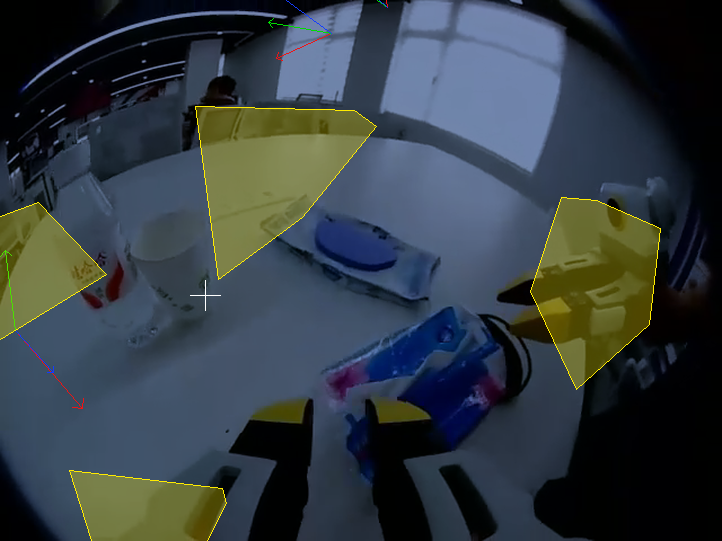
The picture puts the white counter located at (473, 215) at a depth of forty-seven centimetres.
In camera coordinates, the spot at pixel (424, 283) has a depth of twenty-six centimetres.
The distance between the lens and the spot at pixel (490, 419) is sixteen centimetres.
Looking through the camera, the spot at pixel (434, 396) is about thirteen centimetres away.
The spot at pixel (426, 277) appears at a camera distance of twenty-seven centimetres.
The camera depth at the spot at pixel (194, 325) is nineteen centimetres.
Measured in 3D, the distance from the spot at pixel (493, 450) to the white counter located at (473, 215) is forty-six centimetres.
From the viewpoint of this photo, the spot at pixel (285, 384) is seventeen centimetres away.
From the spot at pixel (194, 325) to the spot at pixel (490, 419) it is twenty-nine centimetres.
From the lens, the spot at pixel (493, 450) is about fourteen centimetres away.
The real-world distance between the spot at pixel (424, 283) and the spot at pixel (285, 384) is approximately eighteen centimetres.
